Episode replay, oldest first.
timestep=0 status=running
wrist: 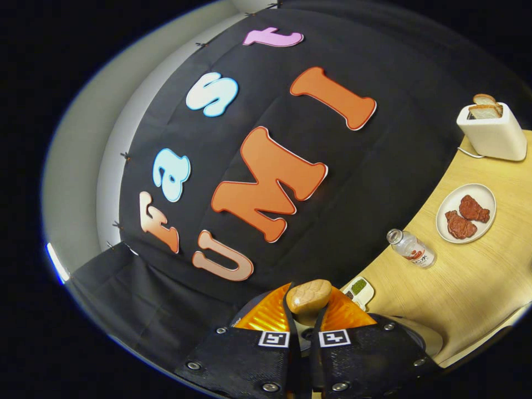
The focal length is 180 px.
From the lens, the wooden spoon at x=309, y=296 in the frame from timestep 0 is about 0.096 m away.
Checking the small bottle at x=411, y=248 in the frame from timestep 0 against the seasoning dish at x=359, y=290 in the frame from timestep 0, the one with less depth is the small bottle.
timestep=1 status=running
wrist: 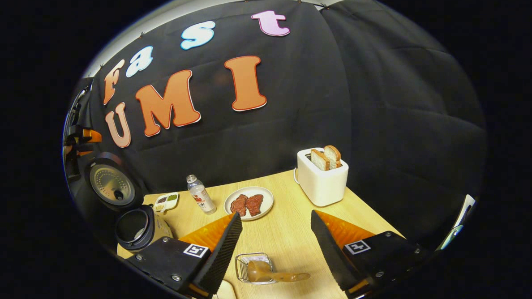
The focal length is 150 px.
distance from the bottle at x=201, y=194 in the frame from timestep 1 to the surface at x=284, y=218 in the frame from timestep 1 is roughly 0.311 m
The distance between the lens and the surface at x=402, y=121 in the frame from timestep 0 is 0.426 m.
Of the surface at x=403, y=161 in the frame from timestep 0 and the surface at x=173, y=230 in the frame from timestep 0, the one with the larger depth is the surface at x=173, y=230 in the frame from timestep 0.
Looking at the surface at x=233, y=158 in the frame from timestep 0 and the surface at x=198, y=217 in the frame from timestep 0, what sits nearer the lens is the surface at x=233, y=158 in the frame from timestep 0.
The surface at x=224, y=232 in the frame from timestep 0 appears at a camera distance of 0.723 m.
